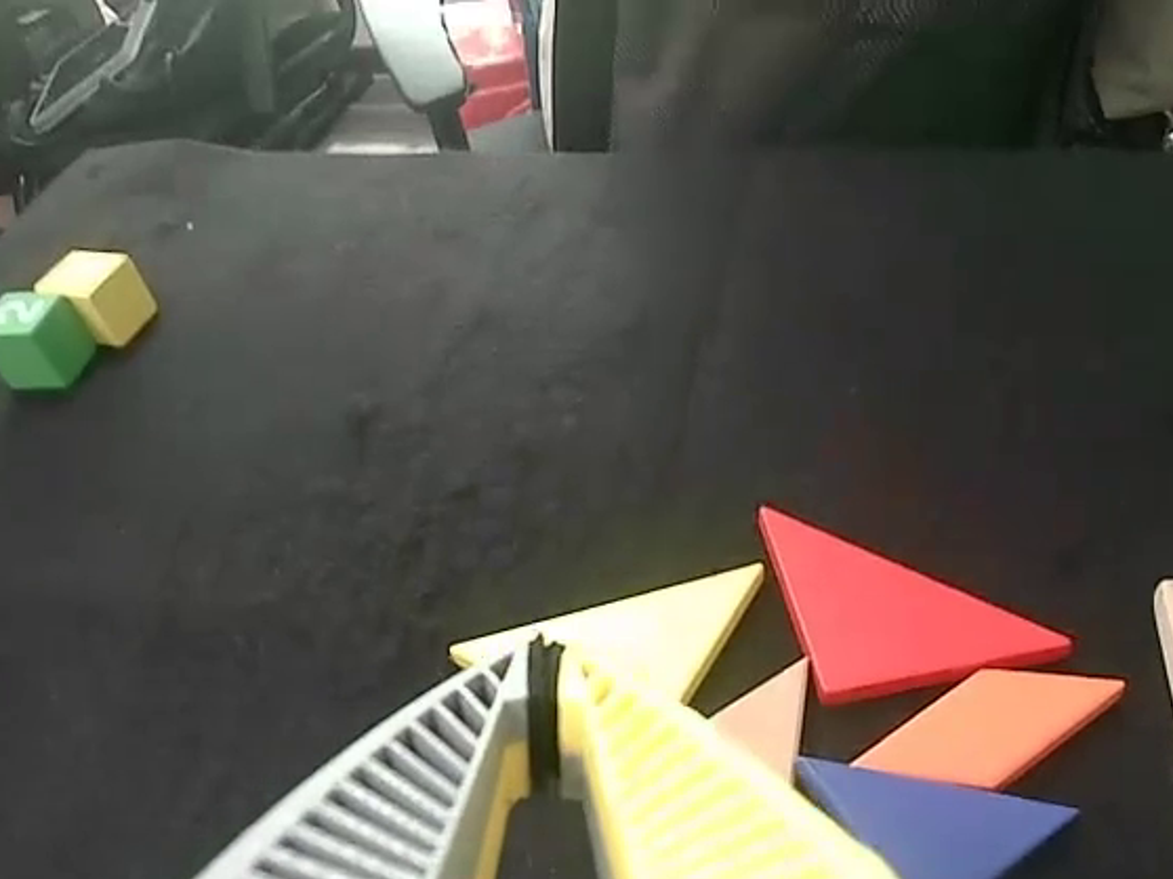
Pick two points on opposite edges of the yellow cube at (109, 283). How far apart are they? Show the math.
Real size ~ 3.3 cm
Edges: (82, 316), (131, 258)
Size in the image = sqrt((131 - 82)**2 + (316 - 258)**2) = 76 px
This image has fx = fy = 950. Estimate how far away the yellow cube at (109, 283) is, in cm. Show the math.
Depth = focal length * real size / size in the image = 950 * 3.3 / 76 = 41.2 cm
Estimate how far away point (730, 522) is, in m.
0.311
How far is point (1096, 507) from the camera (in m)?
0.295
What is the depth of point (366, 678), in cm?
29.0
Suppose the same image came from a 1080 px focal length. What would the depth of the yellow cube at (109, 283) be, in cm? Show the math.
Depth = focal length * real size / size in the image = 1080 * 3.3 / 76 = 46.9 cm
